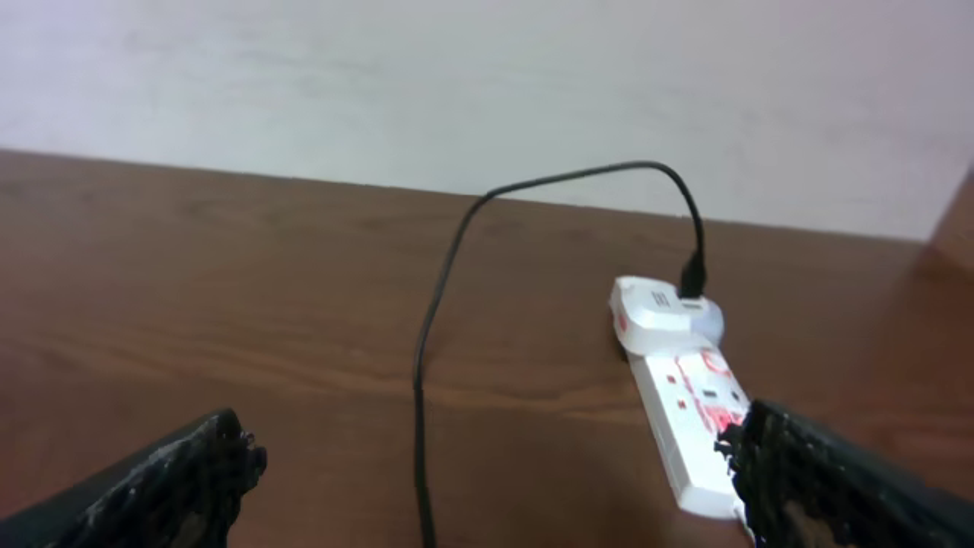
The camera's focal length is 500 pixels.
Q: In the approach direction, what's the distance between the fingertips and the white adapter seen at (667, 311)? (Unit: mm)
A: 228 mm.
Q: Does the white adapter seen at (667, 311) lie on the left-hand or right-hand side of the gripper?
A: Right.
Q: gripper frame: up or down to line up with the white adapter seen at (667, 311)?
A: Down.
